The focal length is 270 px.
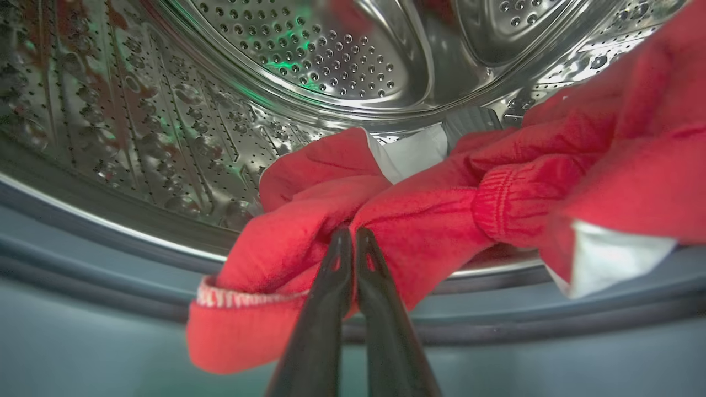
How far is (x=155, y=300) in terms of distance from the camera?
0.412ft

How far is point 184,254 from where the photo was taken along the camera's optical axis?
148 mm

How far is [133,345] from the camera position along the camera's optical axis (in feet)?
0.37

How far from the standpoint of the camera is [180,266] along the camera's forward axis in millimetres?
143

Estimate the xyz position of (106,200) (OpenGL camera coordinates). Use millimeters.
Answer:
(-136, -5, -143)

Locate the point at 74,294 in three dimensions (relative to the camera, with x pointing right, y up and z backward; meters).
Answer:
(-0.119, -0.044, -0.108)

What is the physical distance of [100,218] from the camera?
132mm

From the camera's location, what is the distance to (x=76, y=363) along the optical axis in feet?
0.32

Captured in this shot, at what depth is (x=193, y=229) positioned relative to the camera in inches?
6.72

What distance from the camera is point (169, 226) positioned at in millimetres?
160

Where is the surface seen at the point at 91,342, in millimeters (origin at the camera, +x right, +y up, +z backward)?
(-108, -62, -104)

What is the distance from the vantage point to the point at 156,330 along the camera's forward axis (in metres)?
0.12
